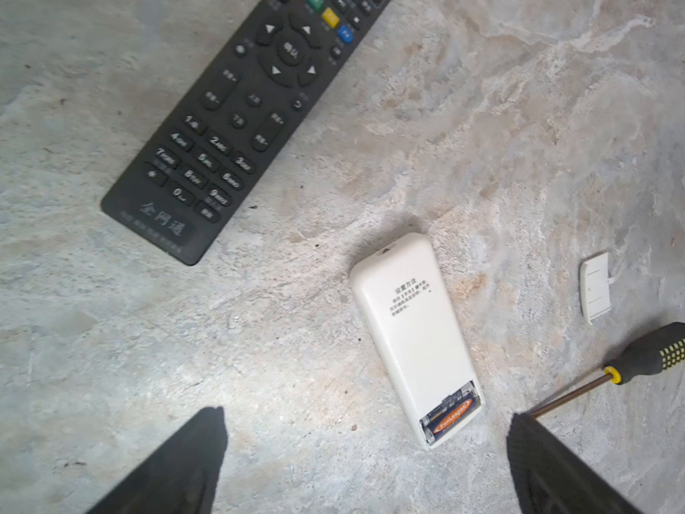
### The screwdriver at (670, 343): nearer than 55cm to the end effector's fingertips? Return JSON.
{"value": true}

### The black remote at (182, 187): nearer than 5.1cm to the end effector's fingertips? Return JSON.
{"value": false}

